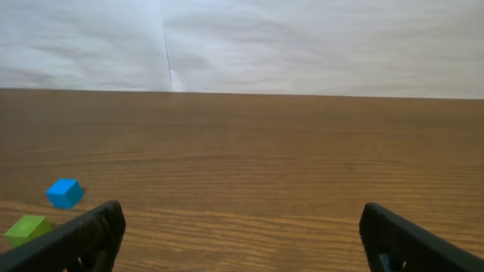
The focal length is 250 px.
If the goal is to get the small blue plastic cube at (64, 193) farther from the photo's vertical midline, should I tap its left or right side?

right

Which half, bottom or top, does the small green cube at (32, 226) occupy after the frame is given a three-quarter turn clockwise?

bottom

